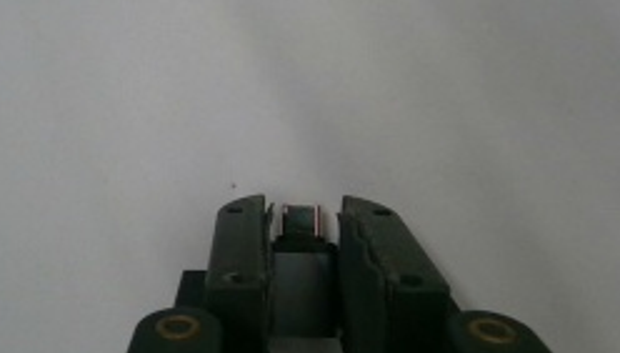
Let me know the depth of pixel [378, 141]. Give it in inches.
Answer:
Maybe 4.8 in.
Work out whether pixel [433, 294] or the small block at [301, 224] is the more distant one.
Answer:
The small block at [301, 224], I'd say.
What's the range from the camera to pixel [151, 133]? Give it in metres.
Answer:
Somewhere near 0.120 m.
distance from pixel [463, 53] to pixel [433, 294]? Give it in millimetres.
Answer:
Around 75 mm, point to point.
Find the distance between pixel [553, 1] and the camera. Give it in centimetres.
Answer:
Estimated at 13.4 cm.
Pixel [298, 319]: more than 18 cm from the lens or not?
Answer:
no
